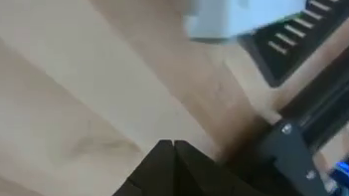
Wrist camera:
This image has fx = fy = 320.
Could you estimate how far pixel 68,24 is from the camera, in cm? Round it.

17 centimetres

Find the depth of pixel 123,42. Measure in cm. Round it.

19 centimetres

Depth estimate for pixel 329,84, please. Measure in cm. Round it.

32 centimetres

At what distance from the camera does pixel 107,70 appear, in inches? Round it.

8 inches

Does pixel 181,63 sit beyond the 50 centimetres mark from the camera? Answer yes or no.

no

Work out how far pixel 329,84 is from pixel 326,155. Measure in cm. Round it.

13 centimetres

